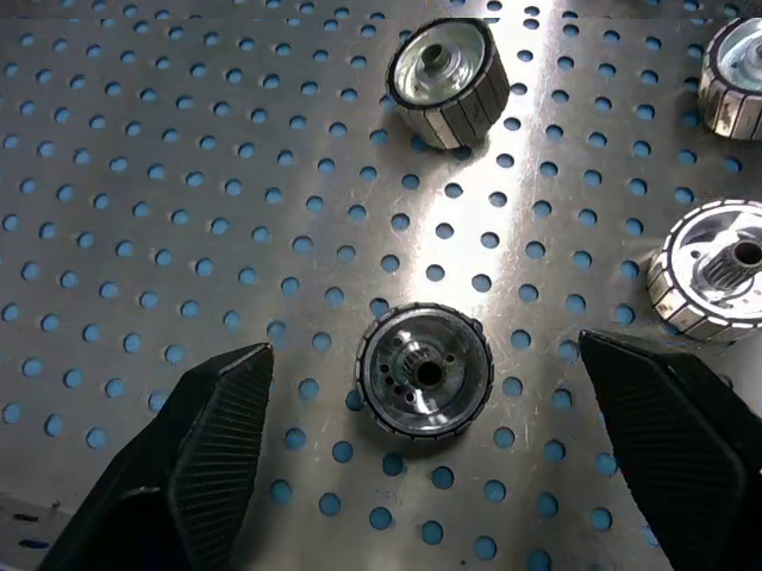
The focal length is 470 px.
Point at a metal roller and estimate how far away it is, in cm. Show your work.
Position in the image: (448, 86)
Endpoints: (426, 24), (469, 145)
Apparent size = sqrt((469 - 426)**2 + (145 - 24)**2) = 128 px
True size ~ 4.3 cm
Distance = focal length * true size / apparent size = 470 * 4.3 / 128 = 15.8 cm
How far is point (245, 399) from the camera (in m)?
0.090
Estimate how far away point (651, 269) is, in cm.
14.7
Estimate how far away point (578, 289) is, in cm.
15.2
